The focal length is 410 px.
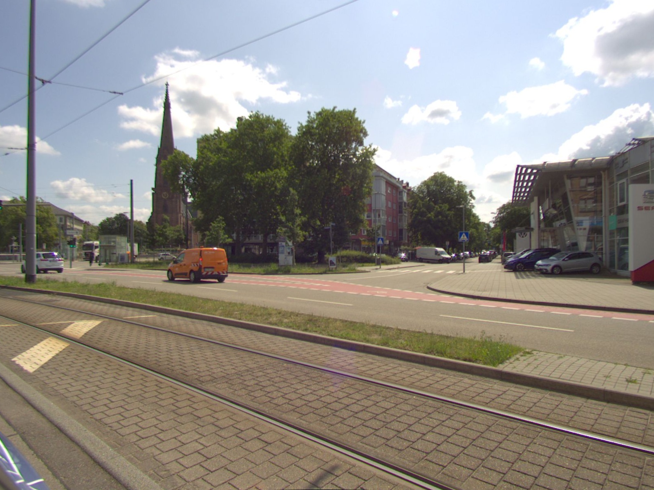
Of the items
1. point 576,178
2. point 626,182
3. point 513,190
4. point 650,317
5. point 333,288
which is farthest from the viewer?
point 513,190

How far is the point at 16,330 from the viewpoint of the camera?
25.7 feet

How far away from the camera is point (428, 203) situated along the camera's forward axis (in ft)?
260

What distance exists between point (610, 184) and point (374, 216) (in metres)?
49.7

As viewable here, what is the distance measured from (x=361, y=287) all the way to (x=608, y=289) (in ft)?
34.8

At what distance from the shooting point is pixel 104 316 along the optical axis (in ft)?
32.2

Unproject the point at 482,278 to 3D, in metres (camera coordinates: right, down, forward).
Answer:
(9.64, 2.02, 25.25)

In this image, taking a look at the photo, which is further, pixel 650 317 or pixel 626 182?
pixel 626 182

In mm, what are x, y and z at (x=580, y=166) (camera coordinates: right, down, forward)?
(16968, -5093, 27388)

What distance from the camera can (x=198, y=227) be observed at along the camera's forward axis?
6626 centimetres

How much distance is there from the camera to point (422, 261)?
6990 cm

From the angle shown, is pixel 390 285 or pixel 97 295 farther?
pixel 390 285

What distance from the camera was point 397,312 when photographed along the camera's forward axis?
11046mm

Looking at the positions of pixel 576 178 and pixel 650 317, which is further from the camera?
pixel 576 178

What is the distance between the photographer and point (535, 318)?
33.0 feet

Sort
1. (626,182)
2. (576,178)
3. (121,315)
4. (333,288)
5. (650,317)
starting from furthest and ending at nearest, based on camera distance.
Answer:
(576,178), (626,182), (333,288), (650,317), (121,315)

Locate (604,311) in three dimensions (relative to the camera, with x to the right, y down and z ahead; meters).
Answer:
(7.88, 1.84, 11.62)

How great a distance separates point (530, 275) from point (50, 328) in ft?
89.5

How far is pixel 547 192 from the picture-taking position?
38162 millimetres

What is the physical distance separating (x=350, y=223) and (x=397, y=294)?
32.8 m

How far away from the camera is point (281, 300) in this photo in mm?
13841

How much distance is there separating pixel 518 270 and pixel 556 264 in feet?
11.5

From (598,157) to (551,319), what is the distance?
23.0 metres
